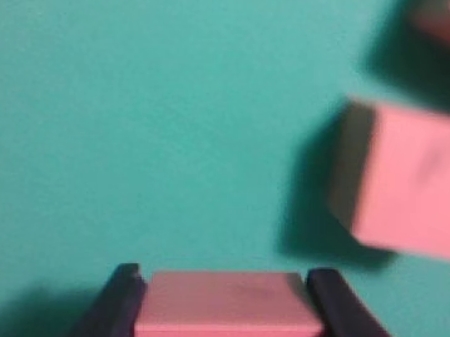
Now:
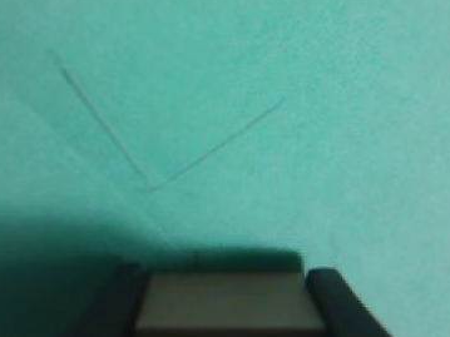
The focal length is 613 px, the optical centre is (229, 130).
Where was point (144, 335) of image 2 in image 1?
moved
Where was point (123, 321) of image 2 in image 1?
on the gripper
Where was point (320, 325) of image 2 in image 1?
on the gripper
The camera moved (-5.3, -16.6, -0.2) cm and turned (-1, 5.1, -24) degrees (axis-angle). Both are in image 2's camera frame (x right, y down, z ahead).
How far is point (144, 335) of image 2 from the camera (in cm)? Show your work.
Match in image 1: it moved, so can't triangulate
Estimated depth ~ 9.3 cm
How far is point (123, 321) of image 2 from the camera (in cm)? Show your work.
Match in image 1: it moves with the camera, so can't triangulate
Estimated depth ~ 9.2 cm
